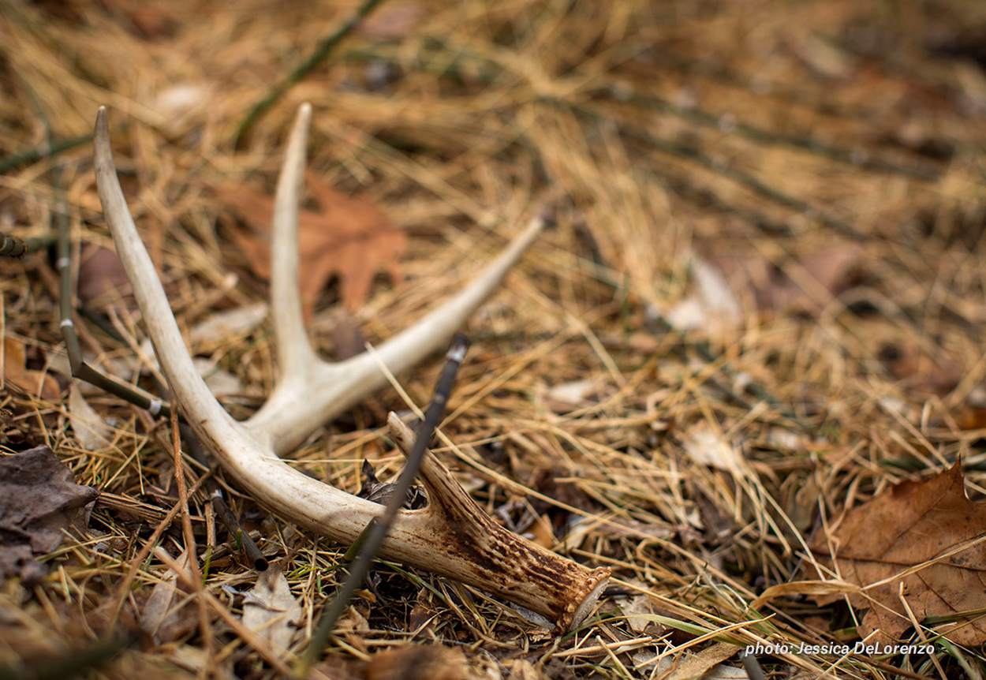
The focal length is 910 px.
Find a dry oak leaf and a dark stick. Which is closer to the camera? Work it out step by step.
Dry oak leaf: pixel (323, 240), depth ~ 57.9 cm
Dark stick: pixel (391, 508), depth ~ 32.0 cm
Compare the depths: 32.0 < 57.9
Answer: dark stick
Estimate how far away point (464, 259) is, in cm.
62.8
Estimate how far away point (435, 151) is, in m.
0.706
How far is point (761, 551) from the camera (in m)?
0.456
